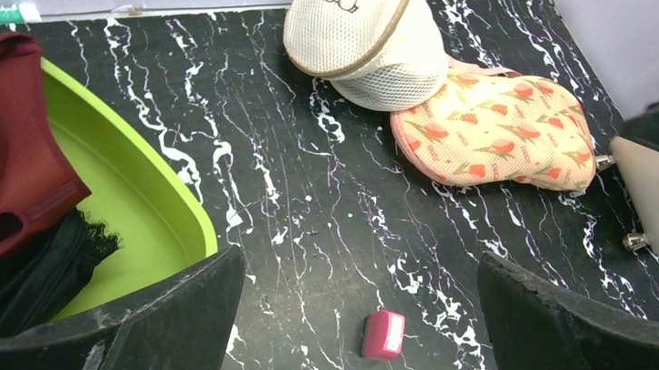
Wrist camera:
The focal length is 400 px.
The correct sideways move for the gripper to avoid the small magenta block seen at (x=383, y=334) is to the left.
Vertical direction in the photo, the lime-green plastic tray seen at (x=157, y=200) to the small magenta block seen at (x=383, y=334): down.
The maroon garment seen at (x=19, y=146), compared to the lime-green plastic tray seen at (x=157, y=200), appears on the left side in the image.
